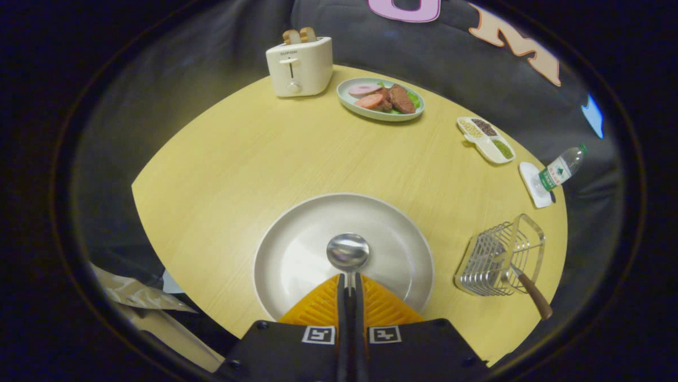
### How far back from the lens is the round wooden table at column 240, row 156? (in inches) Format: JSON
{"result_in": 12.4}

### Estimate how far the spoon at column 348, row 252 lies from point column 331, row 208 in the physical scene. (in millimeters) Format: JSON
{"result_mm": 69}

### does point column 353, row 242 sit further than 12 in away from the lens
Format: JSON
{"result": false}

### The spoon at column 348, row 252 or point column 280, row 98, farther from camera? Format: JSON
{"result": "point column 280, row 98"}

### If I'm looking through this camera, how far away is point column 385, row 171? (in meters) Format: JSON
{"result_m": 0.294}

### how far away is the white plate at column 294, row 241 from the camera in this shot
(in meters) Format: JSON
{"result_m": 0.220}

